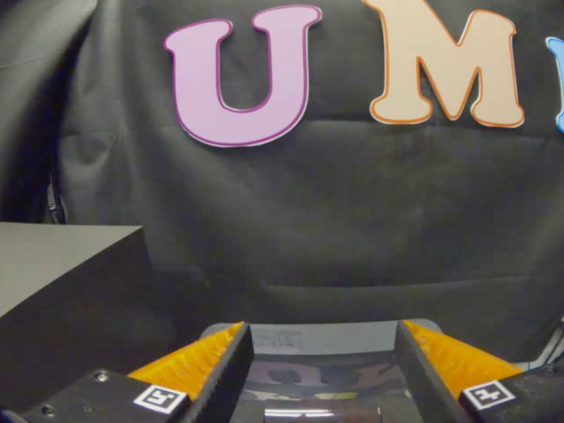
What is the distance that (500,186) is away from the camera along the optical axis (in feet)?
1.450

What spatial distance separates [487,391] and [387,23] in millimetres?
549

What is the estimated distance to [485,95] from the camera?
38.8 centimetres

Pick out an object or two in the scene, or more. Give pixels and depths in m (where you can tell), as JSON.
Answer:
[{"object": "washing machine", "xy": [324, 421]}, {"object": "black cloth wall", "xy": [341, 217], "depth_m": 0.507}, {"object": "grey box", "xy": [22, 279]}]

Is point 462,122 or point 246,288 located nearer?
point 462,122

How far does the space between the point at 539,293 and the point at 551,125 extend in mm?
476

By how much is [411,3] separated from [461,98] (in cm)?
23.0

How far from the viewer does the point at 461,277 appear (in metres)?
0.506

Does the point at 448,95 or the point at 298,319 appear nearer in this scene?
the point at 448,95

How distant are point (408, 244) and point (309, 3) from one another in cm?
54.4

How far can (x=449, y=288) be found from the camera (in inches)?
20.36

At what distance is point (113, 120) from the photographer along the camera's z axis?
0.510m

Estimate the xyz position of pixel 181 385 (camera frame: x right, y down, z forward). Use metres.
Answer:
(-0.040, 0.070, 0.082)

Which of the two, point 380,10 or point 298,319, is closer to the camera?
point 380,10

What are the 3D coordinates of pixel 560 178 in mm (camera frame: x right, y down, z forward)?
(590, -84, 408)

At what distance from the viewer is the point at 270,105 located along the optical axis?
46.0 centimetres

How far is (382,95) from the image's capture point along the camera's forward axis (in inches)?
16.68

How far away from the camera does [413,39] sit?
37.5 cm
